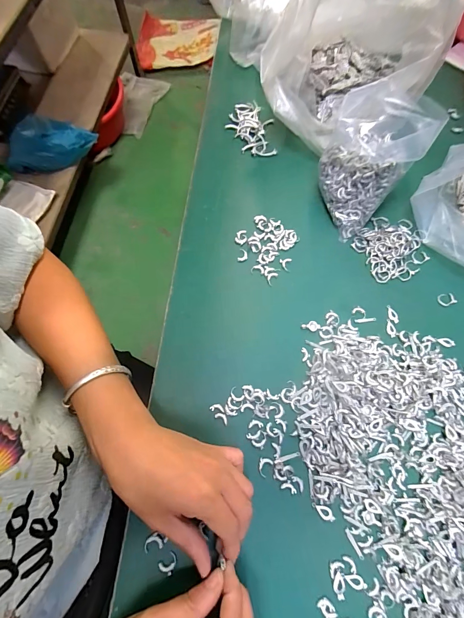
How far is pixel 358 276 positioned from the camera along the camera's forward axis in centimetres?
36.9

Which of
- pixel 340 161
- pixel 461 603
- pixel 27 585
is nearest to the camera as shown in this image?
pixel 27 585

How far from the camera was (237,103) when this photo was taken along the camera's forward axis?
1.508 ft

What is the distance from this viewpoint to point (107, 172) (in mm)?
1318

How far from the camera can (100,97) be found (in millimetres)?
1219

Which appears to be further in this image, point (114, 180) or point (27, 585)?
point (114, 180)

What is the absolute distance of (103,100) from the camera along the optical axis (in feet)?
4.013

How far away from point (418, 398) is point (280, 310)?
0.525 feet

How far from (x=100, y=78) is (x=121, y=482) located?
1485mm

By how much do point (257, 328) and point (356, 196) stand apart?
0.190 m

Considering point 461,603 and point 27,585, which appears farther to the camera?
point 461,603

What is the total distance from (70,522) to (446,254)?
1.493 ft

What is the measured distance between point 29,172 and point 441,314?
1.243 m

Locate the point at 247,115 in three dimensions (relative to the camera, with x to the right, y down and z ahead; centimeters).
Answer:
(2.2, -27.7, 45.2)

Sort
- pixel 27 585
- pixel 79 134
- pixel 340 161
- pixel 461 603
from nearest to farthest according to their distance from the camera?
pixel 27 585
pixel 461 603
pixel 340 161
pixel 79 134

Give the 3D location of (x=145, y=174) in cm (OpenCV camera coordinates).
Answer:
(-35.3, -55.0, 129.1)

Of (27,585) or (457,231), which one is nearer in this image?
(27,585)

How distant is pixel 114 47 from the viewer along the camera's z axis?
4.074ft

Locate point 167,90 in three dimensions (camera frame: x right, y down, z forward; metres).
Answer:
(-0.302, -1.026, 1.481)

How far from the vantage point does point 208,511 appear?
211mm

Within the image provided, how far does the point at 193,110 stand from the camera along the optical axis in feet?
4.607

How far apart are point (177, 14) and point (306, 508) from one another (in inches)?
84.59

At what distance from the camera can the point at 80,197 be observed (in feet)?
4.258
